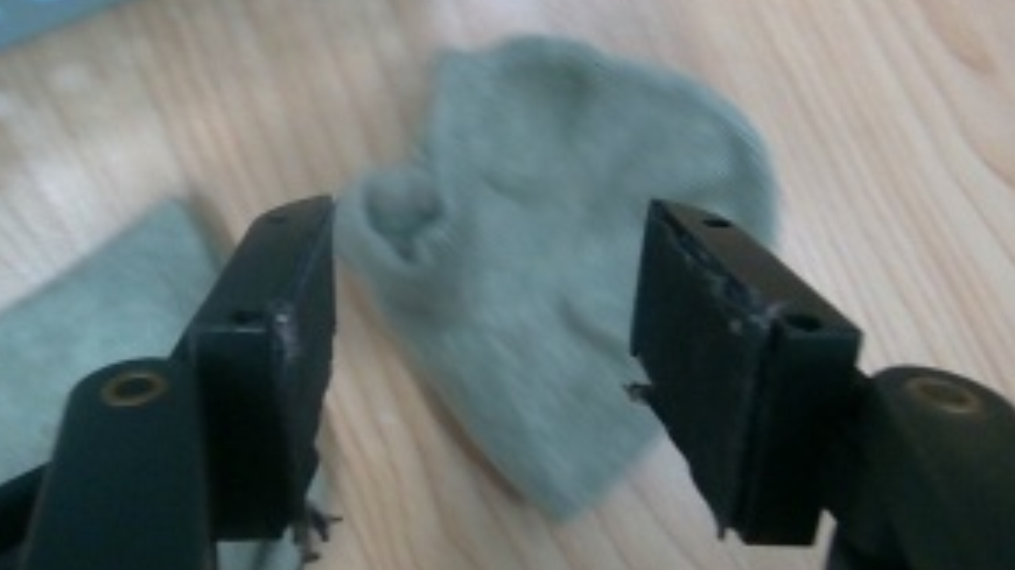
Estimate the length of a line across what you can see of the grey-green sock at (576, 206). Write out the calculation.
Physical size: about 7.7 cm
Opposite edges: (441, 400), (672, 71)
Apparent size = sqrt((672 - 441)^2 + (400 - 71)^2) = 402 px
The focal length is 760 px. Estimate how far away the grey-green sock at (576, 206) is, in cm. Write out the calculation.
Depth = focal length * physical size / apparent size = 760 * 7.7 / 402 = 14.6 cm
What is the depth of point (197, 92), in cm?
15.4
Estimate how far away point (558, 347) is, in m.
0.144
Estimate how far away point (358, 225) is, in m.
0.150
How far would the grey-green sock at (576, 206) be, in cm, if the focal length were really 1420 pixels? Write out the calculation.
Depth = focal length * physical size / apparent size = 1420 * 7.7 / 402 = 27.2 cm
